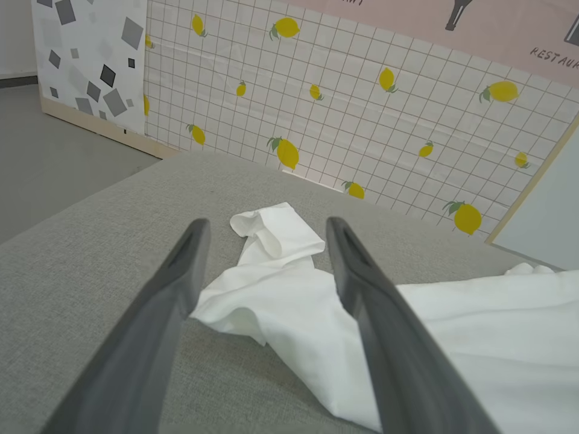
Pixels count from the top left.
For this image, determine the depth of the lemon-patterned wall panel at (353, 90).
Answer: 86.0 cm
Between the point at (403, 18) and the garment at (474, 337), what's closest to the camera?
Answer: The garment at (474, 337)
Need the closer of the point at (10, 164) and the point at (290, 289) to the camera.
Answer: The point at (290, 289)
